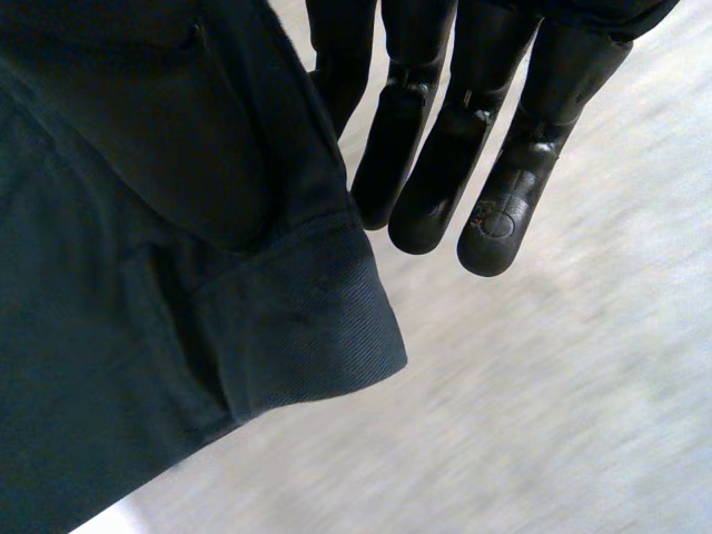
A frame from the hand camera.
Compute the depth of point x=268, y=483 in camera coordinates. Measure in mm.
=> Approximately 505 millimetres.
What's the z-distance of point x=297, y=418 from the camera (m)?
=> Approximately 0.521 metres.
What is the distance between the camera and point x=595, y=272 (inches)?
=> Approximately 22.5 inches.
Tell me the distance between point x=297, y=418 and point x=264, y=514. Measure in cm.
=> Approximately 11.1 centimetres.
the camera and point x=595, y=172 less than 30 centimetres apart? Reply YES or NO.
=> NO.
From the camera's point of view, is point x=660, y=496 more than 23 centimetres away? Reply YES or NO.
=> YES.
